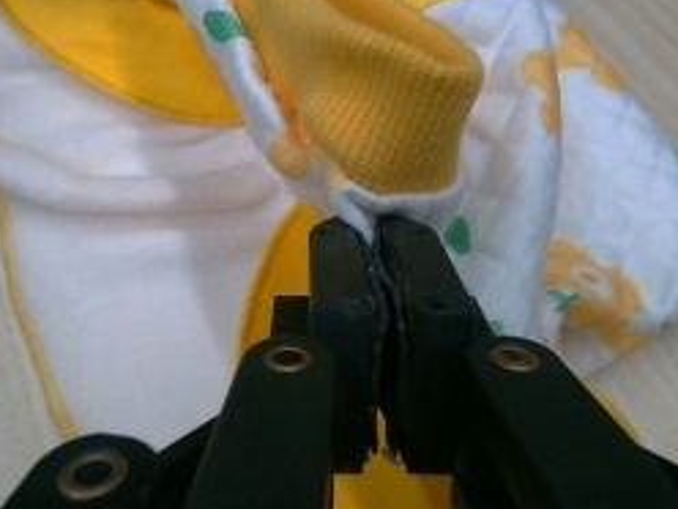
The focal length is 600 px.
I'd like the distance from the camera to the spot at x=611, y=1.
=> 20.2 cm
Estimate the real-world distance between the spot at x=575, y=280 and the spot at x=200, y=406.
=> 9.5 cm
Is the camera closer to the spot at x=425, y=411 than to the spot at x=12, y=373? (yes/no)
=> yes
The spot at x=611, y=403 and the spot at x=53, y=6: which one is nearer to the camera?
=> the spot at x=611, y=403
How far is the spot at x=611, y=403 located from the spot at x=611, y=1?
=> 13.6 cm
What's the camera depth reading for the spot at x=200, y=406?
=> 14.7 cm
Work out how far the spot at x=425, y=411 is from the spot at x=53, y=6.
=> 19.1 cm
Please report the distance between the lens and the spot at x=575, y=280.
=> 14.2 cm
